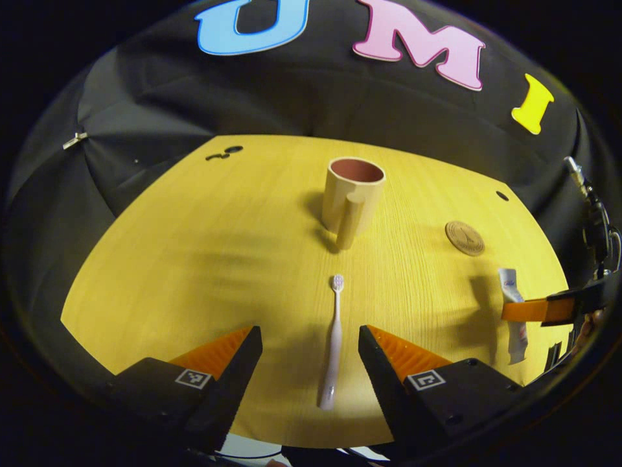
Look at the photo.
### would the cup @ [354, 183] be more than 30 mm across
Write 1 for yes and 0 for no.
1

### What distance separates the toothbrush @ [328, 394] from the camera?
146 mm.

